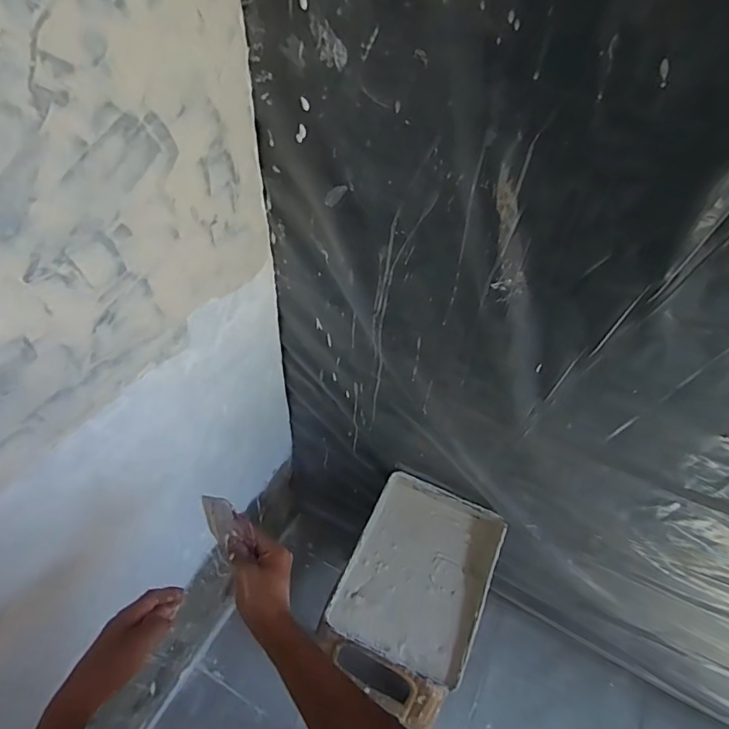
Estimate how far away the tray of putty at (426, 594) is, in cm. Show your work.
Edges: (460, 497), (386, 660)
Actual size: about 37.3 cm
Size in pixels = sqrt((460 - 386)^2 + (660 - 497)^2) = 179 px
Focal length: about 480 px
Depth = focal length * actual size / size in pixels = 480 * 37.3 / 179 = 100.0 cm
